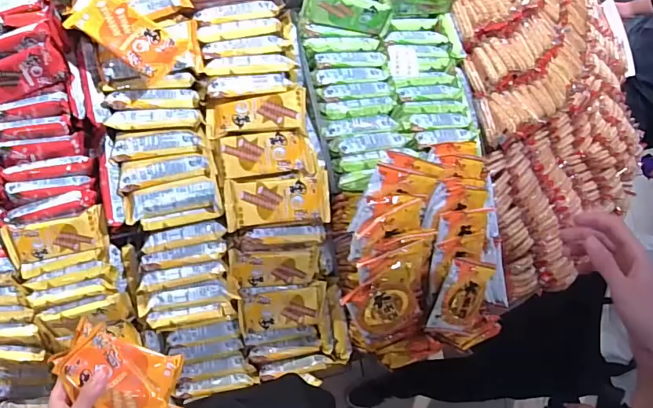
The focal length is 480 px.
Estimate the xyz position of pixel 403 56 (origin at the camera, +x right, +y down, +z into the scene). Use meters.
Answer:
(0.134, -0.242, 0.766)

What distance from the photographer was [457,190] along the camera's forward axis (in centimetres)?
71.4

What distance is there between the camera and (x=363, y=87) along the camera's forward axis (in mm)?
744

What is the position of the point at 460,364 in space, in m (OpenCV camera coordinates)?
(0.458, 0.501, 1.479)

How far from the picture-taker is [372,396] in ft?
5.21

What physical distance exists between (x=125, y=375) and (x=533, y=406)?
1.86m

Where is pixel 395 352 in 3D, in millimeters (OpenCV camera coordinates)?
(119, 235, 754)

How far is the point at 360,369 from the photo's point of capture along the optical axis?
1586 mm

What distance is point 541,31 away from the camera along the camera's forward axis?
0.91 meters

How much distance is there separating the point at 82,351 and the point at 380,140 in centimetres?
50.2

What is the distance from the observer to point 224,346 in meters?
0.71

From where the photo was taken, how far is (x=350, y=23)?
2.347ft

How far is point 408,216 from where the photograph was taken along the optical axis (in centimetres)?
68.4

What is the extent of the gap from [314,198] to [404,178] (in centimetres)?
13.0

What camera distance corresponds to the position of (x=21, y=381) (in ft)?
1.95

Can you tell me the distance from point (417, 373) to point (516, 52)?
1.12 metres
